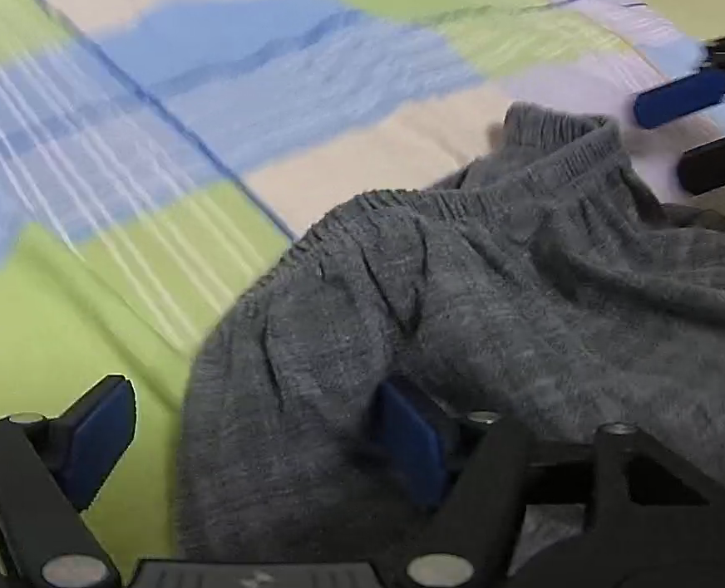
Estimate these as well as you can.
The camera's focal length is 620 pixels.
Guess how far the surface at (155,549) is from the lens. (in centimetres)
14.1 centimetres

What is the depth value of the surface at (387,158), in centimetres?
25.8 centimetres

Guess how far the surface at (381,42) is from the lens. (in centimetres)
32.2 centimetres

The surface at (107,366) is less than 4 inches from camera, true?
no

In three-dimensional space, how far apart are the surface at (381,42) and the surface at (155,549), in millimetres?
277 millimetres

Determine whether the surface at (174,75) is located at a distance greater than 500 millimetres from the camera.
no

